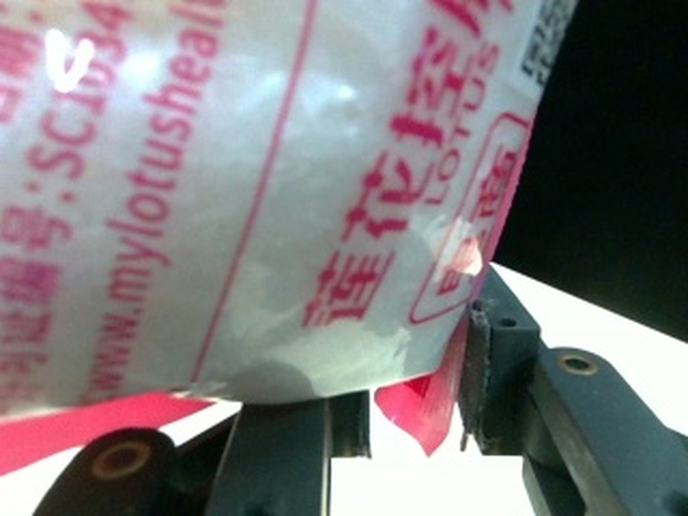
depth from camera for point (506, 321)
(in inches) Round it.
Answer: It's about 3 in away.
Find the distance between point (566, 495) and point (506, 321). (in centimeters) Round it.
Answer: Around 3 cm.
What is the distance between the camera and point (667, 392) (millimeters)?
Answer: It's roughly 228 mm from the lens.
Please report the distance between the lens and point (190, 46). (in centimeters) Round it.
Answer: 4 cm or so.
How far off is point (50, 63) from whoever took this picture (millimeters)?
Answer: Around 39 mm.
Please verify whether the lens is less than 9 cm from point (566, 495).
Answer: yes
